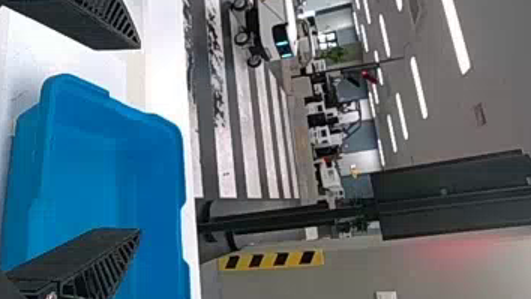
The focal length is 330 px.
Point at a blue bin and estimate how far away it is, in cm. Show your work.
Pixel: (98, 175)
Opposite edges: (8, 196), (185, 196)
Span in pixels = 185 - 8 = 177 px
True span ≈ 22.4 cm
Depth = focal length * true span / span in pixels = 330 * 22.4 / 177 = 41.8 cm
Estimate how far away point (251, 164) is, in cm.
374.2
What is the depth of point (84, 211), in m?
0.41
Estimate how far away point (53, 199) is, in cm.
36.9
